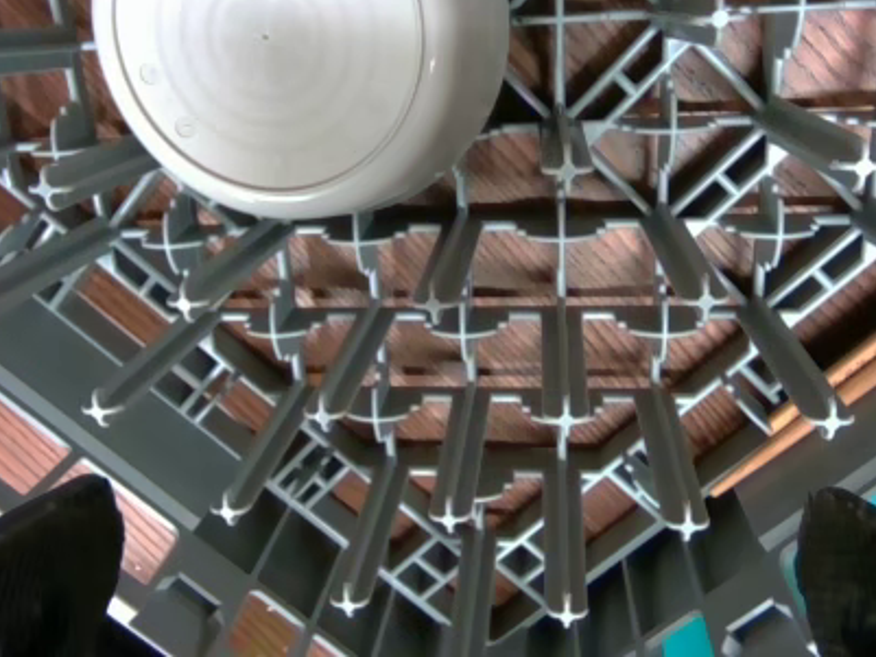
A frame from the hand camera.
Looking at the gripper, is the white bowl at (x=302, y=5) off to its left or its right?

left

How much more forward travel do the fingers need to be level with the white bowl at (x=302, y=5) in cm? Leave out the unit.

11.3

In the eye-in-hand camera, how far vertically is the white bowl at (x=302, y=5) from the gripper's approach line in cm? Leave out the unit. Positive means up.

5.3

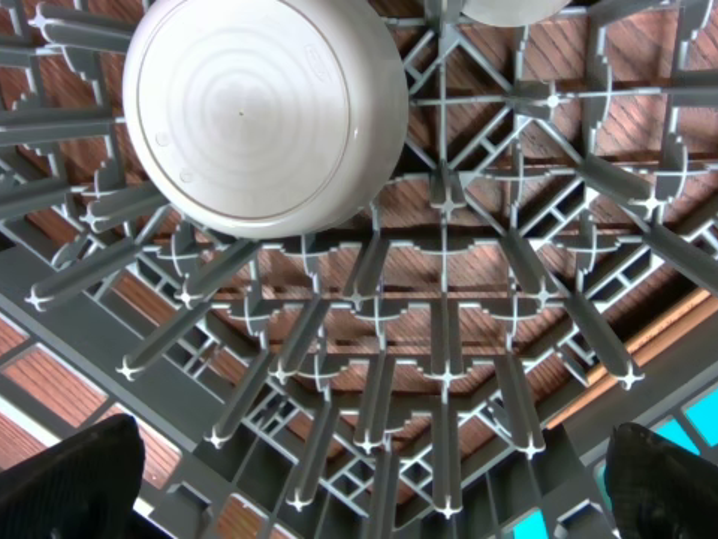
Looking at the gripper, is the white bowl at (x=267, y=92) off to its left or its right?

left

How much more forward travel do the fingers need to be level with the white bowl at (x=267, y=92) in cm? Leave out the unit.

11.3

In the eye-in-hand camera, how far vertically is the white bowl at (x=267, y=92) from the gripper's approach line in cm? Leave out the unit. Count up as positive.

5.3

